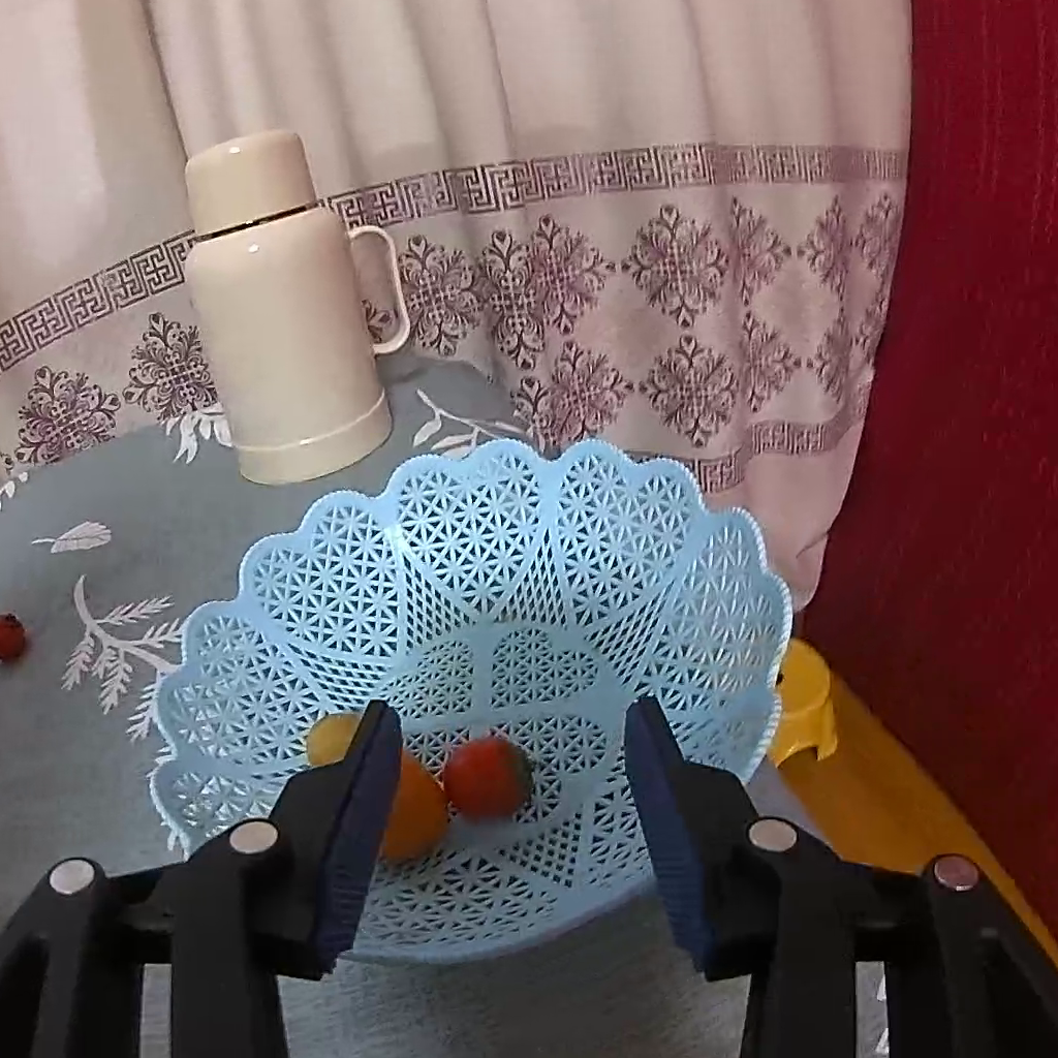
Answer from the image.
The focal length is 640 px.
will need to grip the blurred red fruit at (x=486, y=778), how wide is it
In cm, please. Best guess: 2.8 cm.
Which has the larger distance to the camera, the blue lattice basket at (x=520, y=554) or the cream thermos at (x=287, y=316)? The cream thermos sits farther back.
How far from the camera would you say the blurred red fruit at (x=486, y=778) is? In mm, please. Roughly 184 mm.
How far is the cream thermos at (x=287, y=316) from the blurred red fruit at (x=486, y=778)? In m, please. They're about 0.327 m apart.
